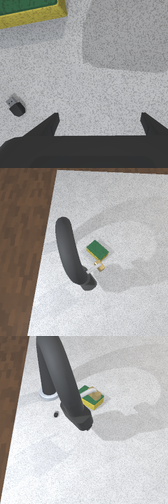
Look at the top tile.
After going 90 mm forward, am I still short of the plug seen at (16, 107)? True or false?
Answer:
false
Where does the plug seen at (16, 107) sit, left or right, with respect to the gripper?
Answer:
I'd say left.
